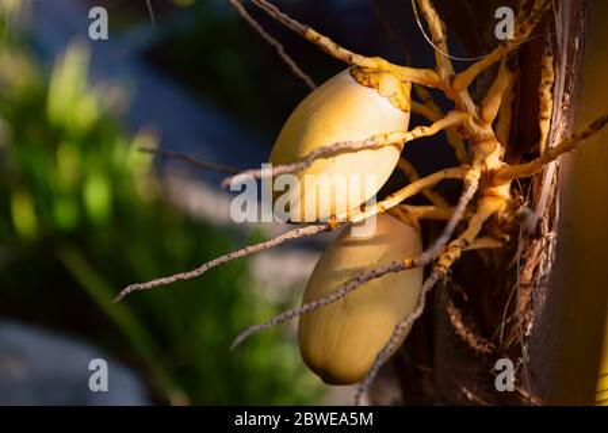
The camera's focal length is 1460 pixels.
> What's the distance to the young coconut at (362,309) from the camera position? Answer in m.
1.67 metres
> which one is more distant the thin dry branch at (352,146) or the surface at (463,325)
The surface at (463,325)
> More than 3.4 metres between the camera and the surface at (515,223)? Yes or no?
No
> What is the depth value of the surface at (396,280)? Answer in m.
1.67 metres
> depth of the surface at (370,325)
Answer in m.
1.67 metres
